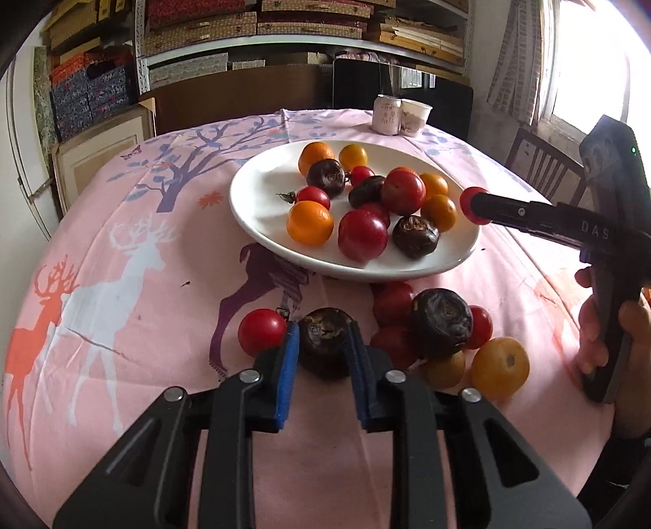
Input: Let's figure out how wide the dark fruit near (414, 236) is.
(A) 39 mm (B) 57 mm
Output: A
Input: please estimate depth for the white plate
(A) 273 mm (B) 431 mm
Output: A
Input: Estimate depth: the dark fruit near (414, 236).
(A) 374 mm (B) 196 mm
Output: B
